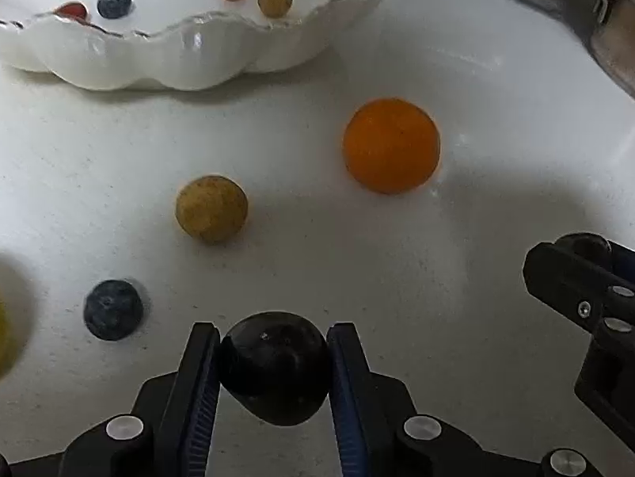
Operator: How wide do my fingers need to spread to hold the speckled yellow fruit at (214, 201) (millimetres)? Just the number.
Robot: 27
Operator: In this picture, how far from the camera is the speckled yellow fruit at (214, 201) (millimetres)? Just the number.
Robot: 181
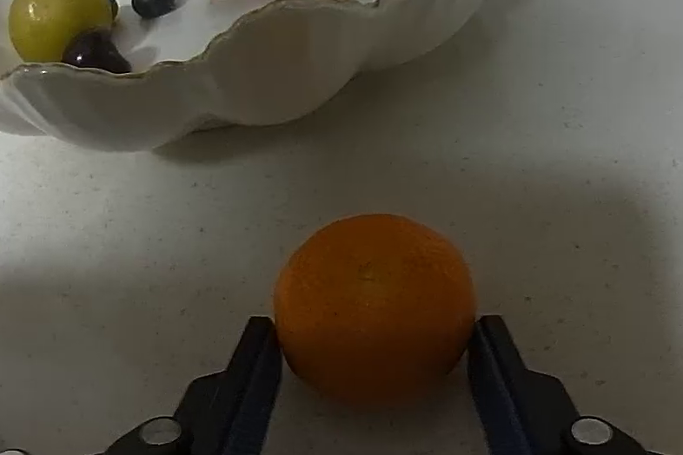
Operator: How wide do my fingers need to spread to hold the orange (millimetres)? Just the number.
Robot: 43
Operator: In this picture, how far from the camera is the yellow-green fruit at (60, 2) (millimetres)? Just the number.
Robot: 182
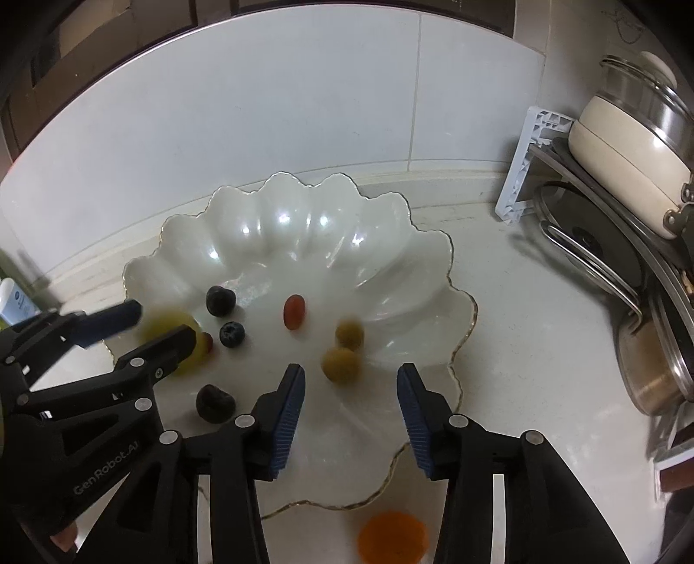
Operator: How wide do my fingers need to spread to hold the brownish-yellow round fruit at (341, 363) (millimetres)? Just the number.
Robot: 27
Operator: In this picture, how far from the camera is the brownish-yellow round fruit at (341, 363) (millimetres)? Just the number.
Robot: 178
